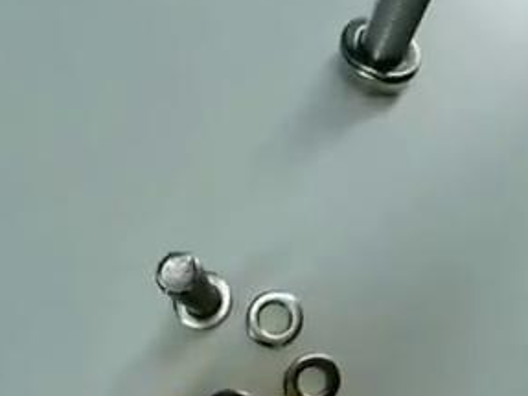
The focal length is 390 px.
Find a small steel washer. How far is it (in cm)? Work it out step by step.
Pixel: (271, 299)
Edge pixels: (275, 291), (275, 347)
Span in the image = 347 - 291 = 56 px
Real span: about 1.9 cm
Depth = focal length * real span / span in the image = 390 * 1.9 / 56 = 13.2 cm
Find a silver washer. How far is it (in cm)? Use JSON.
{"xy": [186, 317], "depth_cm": 12.9}
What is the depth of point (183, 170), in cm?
14.5
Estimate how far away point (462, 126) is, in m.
0.15
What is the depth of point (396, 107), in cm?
15.0
